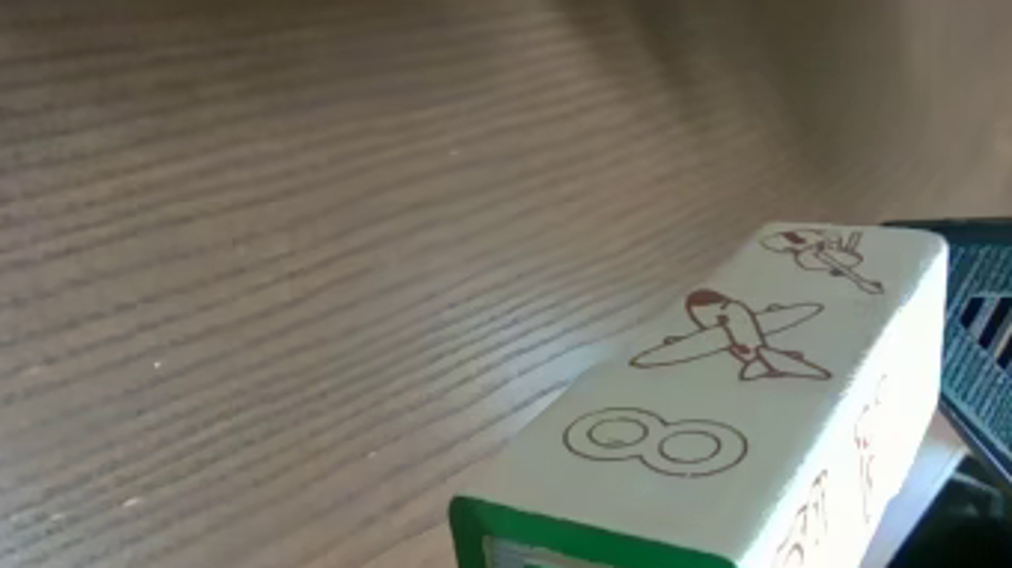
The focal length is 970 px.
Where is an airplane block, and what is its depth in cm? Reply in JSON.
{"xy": [668, 518], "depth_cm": 9.1}
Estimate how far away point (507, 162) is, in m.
0.230
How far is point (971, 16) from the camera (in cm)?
52.4
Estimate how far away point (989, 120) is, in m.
0.615
